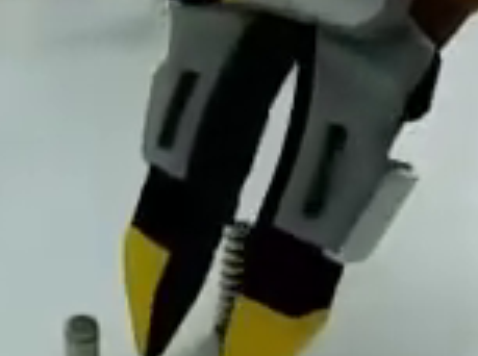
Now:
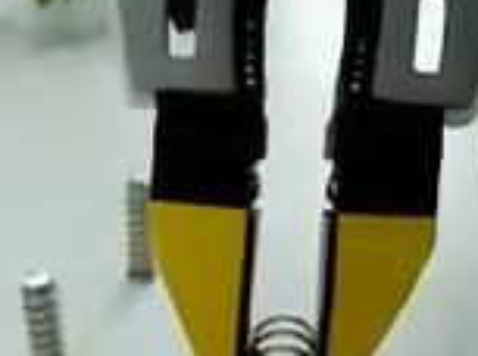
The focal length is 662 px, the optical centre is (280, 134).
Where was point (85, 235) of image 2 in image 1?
hidden
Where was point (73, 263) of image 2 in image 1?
hidden
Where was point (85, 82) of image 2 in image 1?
hidden
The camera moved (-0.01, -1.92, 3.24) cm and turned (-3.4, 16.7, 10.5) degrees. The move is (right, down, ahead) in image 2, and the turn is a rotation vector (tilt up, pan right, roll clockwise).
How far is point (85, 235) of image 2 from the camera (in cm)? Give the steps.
In image 1: hidden, so can't triangulate
Depth by eye ~ 37.4 cm
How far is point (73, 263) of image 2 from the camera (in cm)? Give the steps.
In image 1: hidden, so can't triangulate
Depth by eye ~ 34.4 cm
